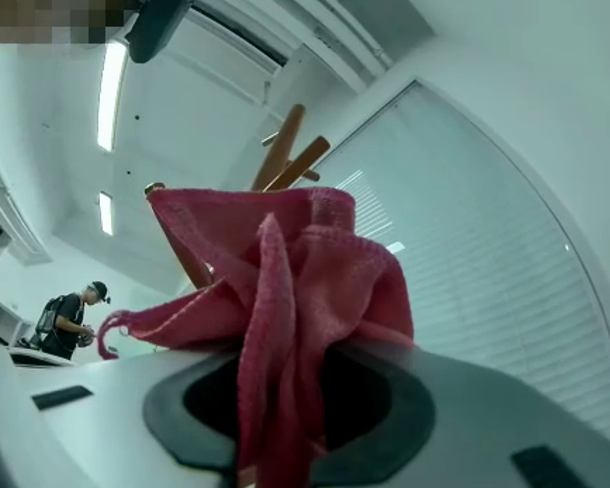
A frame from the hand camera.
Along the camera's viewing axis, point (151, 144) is 2.0 m out.
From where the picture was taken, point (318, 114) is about 1.5 m away.
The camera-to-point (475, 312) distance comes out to 0.3 m.
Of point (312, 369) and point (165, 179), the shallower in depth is point (312, 369).
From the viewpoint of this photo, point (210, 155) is 2.1 m away.
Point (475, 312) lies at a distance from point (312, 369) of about 0.4 m.
